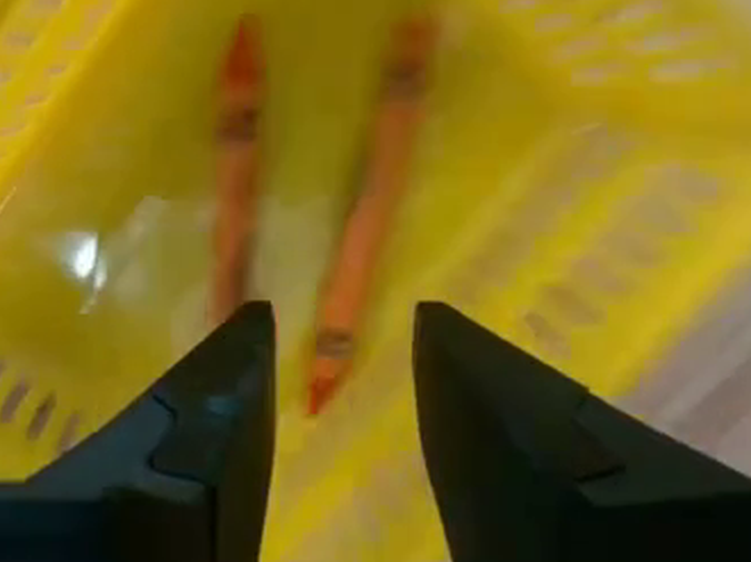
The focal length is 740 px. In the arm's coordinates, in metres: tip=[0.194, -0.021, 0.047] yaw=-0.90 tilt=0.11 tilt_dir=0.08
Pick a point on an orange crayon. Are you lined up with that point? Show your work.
Orange crayon: pixel (413, 44)
Spot straight below the gripper: (315, 231)
Gap right in the picture ~ 0.020 m
Gap up in the picture ~ 0.041 m
Picture right, in the arm's axes = (cos(yaw), sin(yaw)) = (cos(-0.90), sin(-0.90)) = (0.622, -0.783)
Picture up, in the arm's axes = (-sin(yaw), cos(yaw)) = (0.783, 0.622)
Move = gap right * picture right + gap up * picture up = 0.020 * (0.622, -0.783) + 0.041 * (0.783, 0.622) = (0.045, 0.010) m
New position = tip + move = (0.194, -0.021) + (0.045, 0.010) = (0.239, -0.011) m
Distance to move = sqrt(0.045**2 + 0.010**2) = 0.046 m
Lined up (within 0.02 m)? 0.046 >= 0.02, so no
